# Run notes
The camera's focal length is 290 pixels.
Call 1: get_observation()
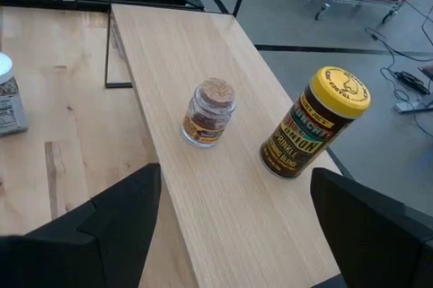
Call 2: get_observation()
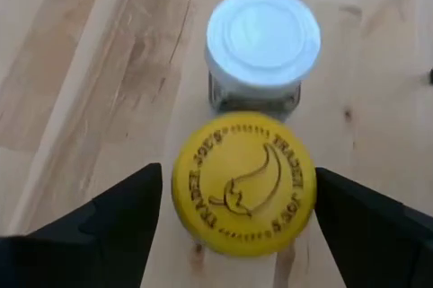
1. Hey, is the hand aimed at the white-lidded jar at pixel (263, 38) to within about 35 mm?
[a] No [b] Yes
[a]
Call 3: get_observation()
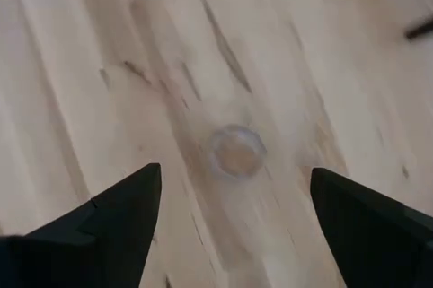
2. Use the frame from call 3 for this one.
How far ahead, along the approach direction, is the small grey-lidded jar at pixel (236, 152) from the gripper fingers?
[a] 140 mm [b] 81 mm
[a]
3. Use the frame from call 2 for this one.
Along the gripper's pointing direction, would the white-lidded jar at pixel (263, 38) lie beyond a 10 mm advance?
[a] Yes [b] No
[a]
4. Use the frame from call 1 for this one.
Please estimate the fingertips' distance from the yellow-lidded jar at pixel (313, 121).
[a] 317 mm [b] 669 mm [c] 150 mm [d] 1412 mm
[c]
